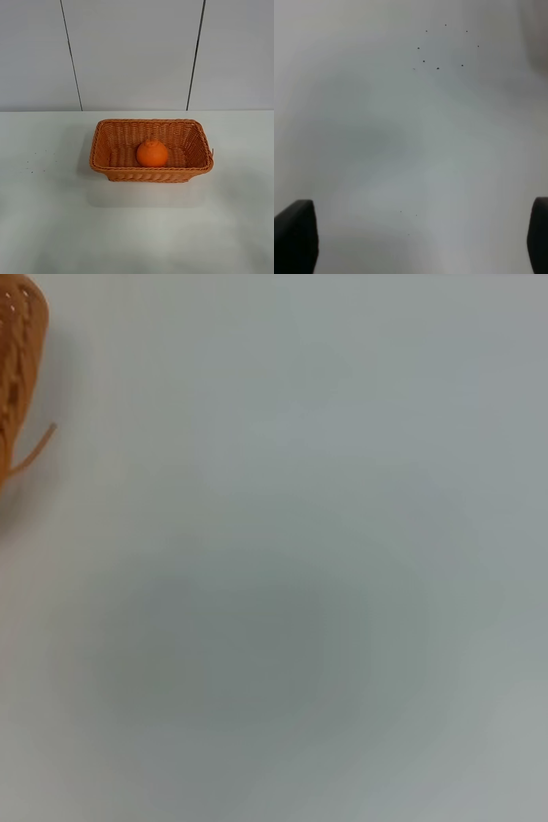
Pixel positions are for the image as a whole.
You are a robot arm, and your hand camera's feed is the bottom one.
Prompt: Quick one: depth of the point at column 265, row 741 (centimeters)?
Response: Somewhere near 38.3 centimeters.

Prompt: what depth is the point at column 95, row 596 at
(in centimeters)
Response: Estimated at 44.1 centimeters.

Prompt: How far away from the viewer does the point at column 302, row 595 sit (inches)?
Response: I'd estimate 17.4 inches.

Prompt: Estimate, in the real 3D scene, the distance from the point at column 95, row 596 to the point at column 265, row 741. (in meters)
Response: About 0.130 meters.

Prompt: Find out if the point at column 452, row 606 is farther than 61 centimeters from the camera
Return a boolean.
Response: false

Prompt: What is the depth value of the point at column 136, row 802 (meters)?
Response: Somewhere near 0.364 meters.

